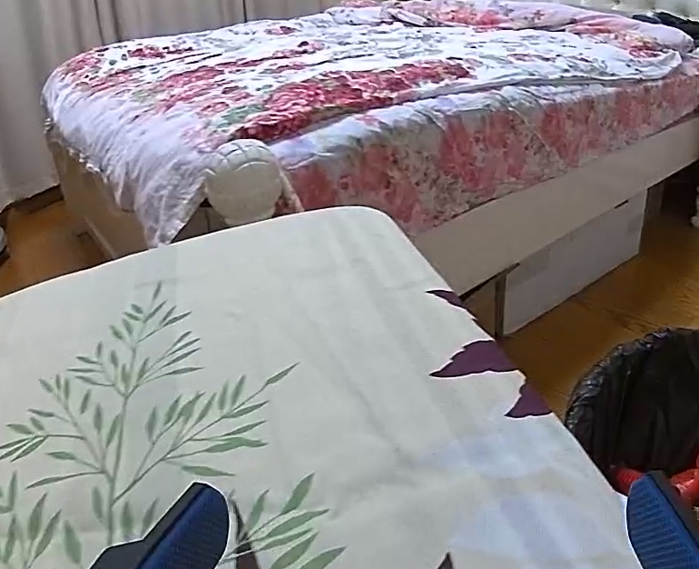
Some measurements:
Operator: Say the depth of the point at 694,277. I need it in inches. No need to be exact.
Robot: Approximately 56 inches
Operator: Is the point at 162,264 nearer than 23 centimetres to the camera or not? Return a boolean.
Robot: False
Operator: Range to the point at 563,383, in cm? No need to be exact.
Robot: Approximately 113 centimetres
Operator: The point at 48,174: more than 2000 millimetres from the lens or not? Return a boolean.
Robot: True
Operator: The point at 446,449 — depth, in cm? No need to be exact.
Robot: Approximately 23 centimetres
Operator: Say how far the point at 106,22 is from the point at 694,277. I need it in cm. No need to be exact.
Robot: Approximately 283 centimetres
